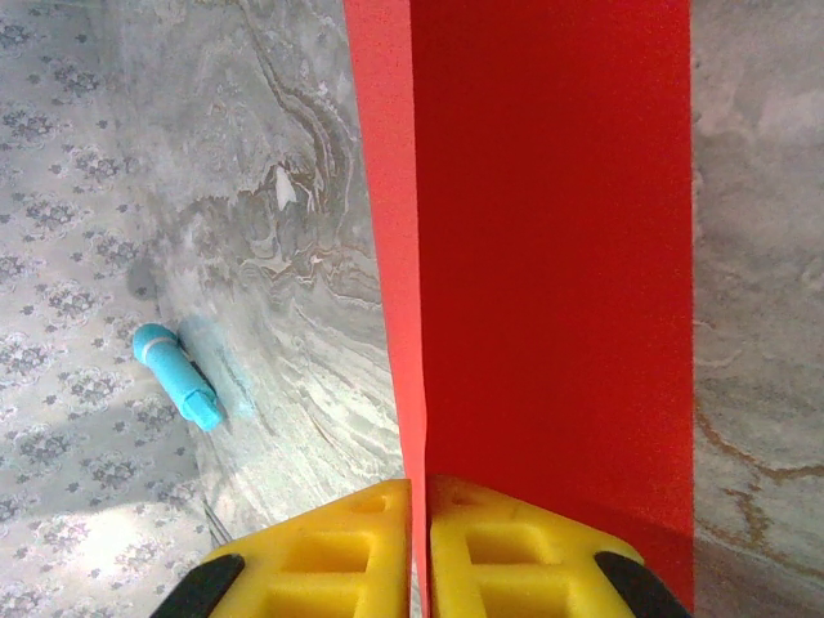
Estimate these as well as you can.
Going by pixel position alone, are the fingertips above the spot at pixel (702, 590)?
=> yep
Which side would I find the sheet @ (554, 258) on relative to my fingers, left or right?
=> right
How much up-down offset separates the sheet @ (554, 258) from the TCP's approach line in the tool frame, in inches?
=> up 1.6 inches
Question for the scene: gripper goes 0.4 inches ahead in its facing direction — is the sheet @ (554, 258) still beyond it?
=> yep
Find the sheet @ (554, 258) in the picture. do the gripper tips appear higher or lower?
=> lower
